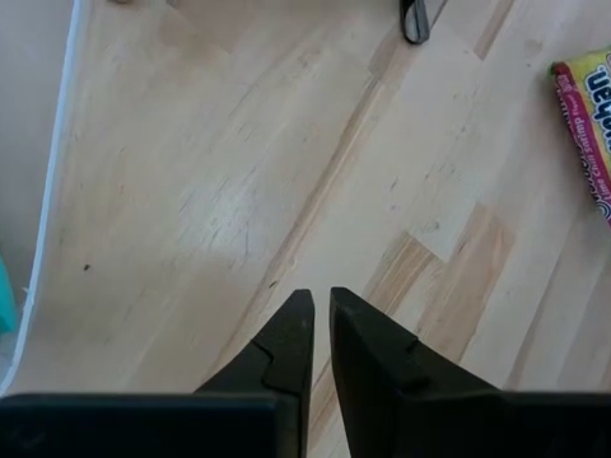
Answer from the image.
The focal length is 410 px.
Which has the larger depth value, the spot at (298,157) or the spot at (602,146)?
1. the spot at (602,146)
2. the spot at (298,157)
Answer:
1. the spot at (602,146)
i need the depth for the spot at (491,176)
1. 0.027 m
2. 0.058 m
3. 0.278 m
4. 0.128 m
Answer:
3. 0.278 m
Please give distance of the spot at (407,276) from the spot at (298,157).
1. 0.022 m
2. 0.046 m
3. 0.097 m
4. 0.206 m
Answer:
3. 0.097 m
